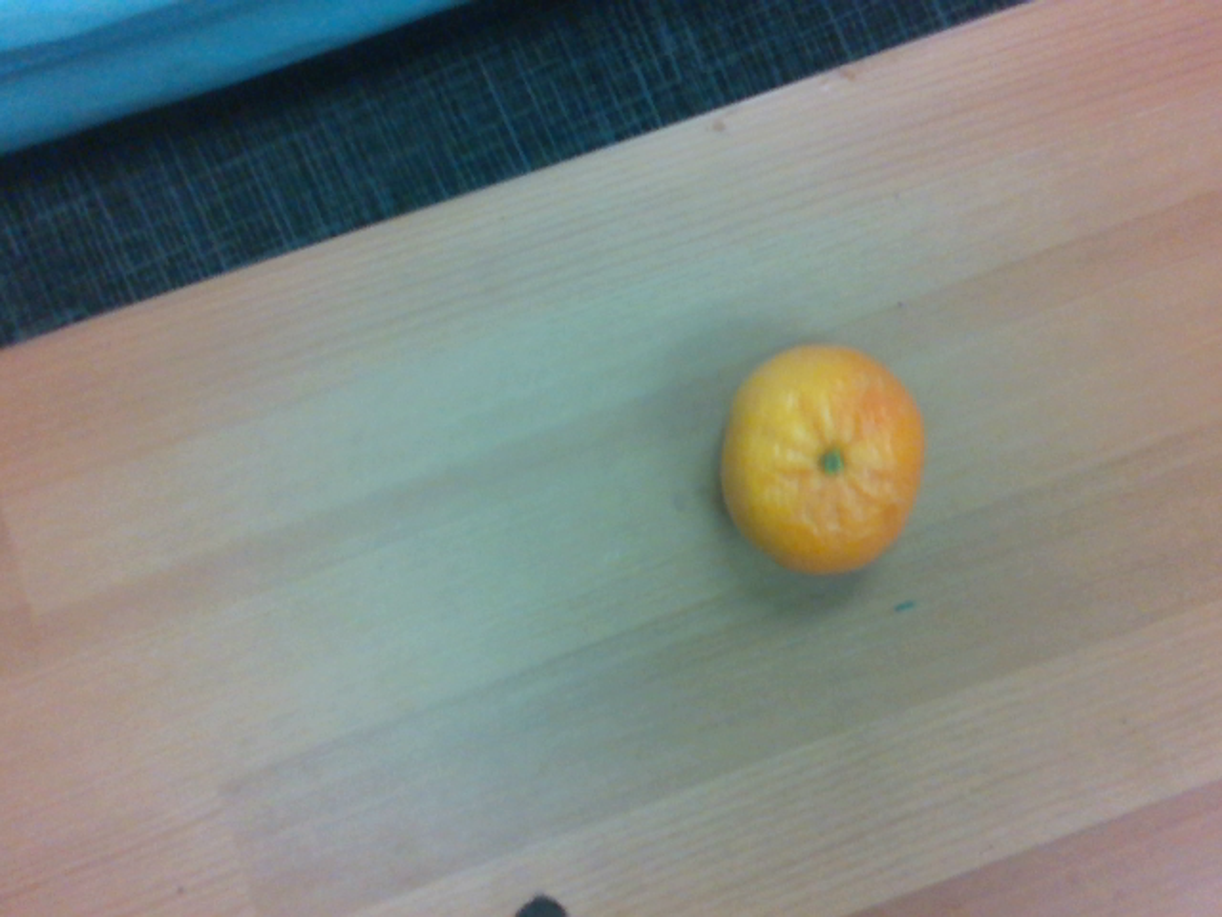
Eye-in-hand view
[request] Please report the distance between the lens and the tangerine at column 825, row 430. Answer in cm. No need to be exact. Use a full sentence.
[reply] Along the camera's viewing axis, the tangerine at column 825, row 430 is 28cm out.
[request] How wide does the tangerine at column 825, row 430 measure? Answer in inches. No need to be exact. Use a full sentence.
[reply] The real width of the tangerine at column 825, row 430 is roughly 2in.
